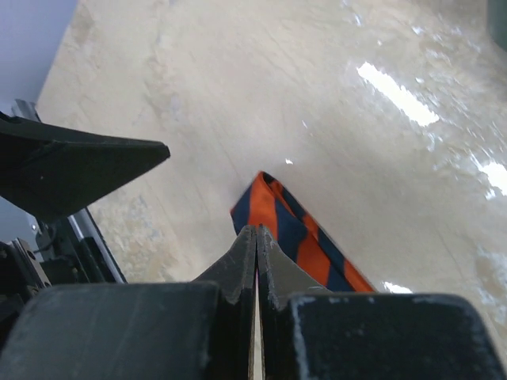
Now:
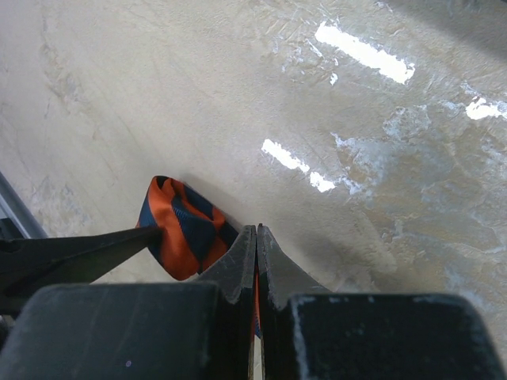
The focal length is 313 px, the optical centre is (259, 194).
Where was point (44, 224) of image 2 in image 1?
[102, 224]
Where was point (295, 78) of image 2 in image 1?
[446, 182]
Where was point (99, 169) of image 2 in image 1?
[187, 193]
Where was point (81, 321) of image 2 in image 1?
on the gripper
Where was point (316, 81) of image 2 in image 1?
[468, 192]
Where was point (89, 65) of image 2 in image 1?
[202, 92]
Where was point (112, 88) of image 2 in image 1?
[224, 123]
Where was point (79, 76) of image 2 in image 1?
[187, 99]
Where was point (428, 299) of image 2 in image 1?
on the gripper
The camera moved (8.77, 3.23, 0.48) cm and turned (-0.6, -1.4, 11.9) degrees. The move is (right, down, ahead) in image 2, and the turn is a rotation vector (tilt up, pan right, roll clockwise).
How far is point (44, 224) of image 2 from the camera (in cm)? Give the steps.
In image 1: (102, 224)
Lens distortion: small
Corrected for the turn = (102, 224) rotated by (0.6, 1.4, -11.9) degrees = (121, 251)
Parallax in x = 121 - 44 = 77 px
Pixels from centre = 121 - 259 = -138 px
Depth = (focal length * move right - pixels from centre * move ahead) / parallax = (313 * 8.77 - (-138) * 0.48) / 77 = (2745.01 - (-66.24)) / 77 = 2811.25 / 77 = 36.5 cm
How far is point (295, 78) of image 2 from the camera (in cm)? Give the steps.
In image 1: (446, 182)
Lens distortion: small
Corrected for the turn = (446, 182) rotated by (0.6, 1.4, -11.9) degrees = (450, 139)
Parallax in x = 450 - 295 = 155 px
Pixels from centre = 450 - 259 = 191 px
Depth = (focal length * move right - pixels from centre * move ahead) / parallax = (313 * 8.77 - 191 * 0.48) / 155 = (2745.01 - 91.68) / 155 = 2653.33 / 155 = 17.1 cm
